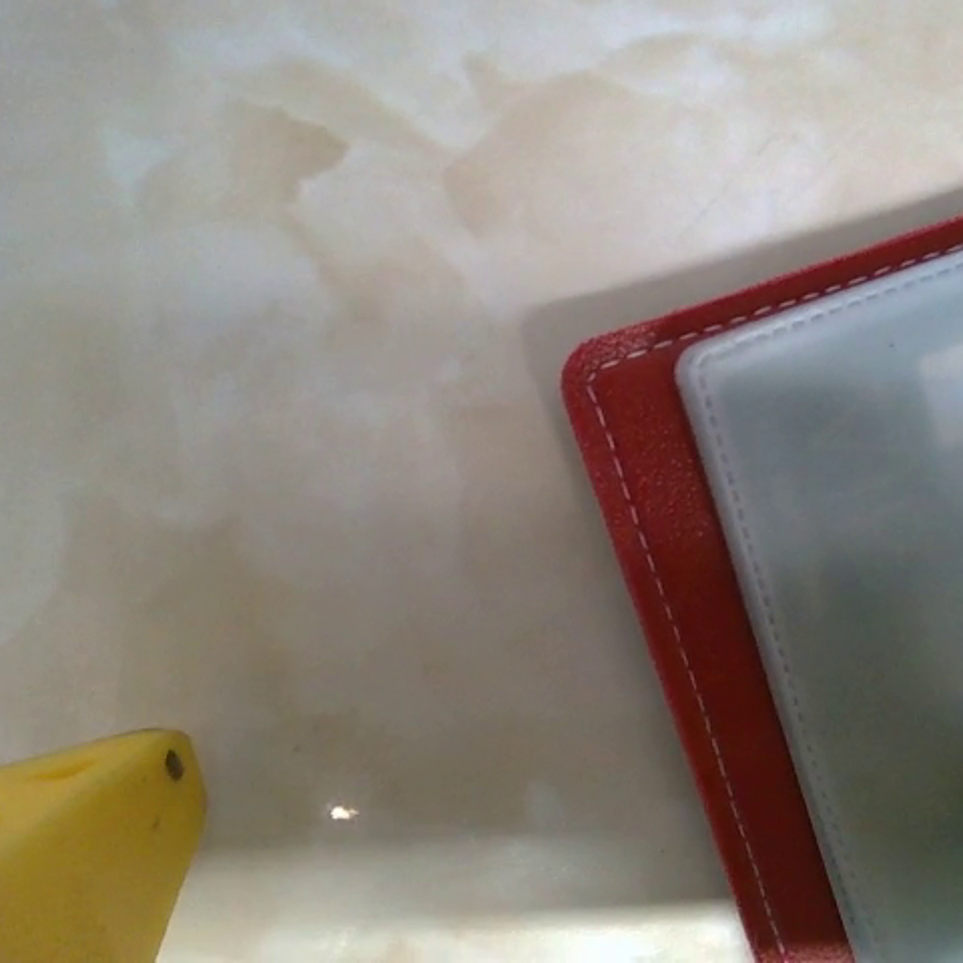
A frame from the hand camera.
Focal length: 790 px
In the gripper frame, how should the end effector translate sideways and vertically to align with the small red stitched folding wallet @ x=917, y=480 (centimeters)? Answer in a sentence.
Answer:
The in-plane displacement from the gripper axis to the small red stitched folding wallet @ x=917, y=480 amounts to 3.8 cm right and 3.2 cm up.
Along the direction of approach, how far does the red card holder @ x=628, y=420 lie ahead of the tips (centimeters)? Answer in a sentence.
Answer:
Along where the gripper points, the separation between its tips and the red card holder @ x=628, y=420 is 1.8 cm.
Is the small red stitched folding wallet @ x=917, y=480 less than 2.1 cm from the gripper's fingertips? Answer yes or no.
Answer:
No
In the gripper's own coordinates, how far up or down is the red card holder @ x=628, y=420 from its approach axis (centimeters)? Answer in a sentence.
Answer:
Relative to where the jaws point in the wrist view, the red card holder @ x=628, y=420 is 3.8 cm up.
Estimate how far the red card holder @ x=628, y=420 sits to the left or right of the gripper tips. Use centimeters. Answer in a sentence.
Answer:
Relative to the jaws, the side-to-side position of the red card holder @ x=628, y=420 is 0.4 cm right.
